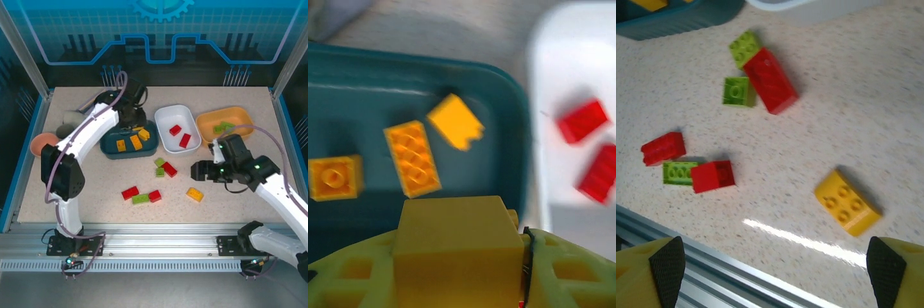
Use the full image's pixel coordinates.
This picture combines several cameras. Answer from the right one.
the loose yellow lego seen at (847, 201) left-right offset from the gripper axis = right: 0.067 meters
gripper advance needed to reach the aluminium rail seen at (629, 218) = 0.250 meters
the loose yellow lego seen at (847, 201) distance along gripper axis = 0.118 meters
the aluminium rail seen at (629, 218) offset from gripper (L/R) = left: 0.235 meters
